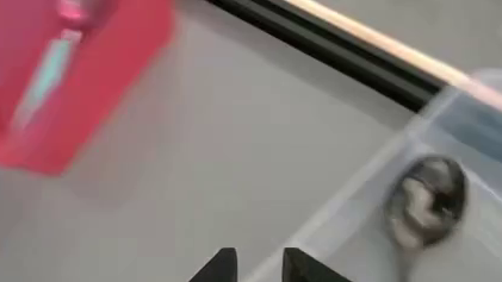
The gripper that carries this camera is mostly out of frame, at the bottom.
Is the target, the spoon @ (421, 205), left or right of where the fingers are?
Right, judging by the image.
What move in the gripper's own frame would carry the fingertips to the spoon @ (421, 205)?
You'd move 10.2 cm right, 2.7 cm down and 11.7 cm forward.
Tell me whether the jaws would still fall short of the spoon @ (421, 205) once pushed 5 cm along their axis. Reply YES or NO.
YES.
